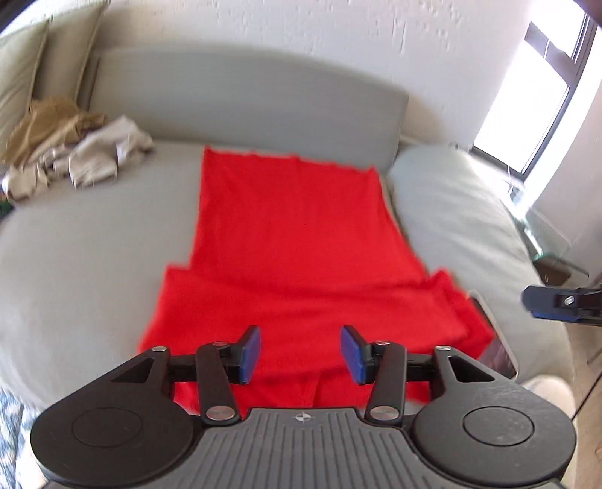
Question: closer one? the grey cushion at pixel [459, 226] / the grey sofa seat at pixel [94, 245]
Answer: the grey sofa seat

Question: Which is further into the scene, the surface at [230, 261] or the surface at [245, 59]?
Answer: the surface at [245, 59]

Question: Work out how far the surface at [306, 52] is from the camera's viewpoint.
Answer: around 60.9 cm

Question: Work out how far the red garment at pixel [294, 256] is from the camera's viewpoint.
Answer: around 39.4 cm

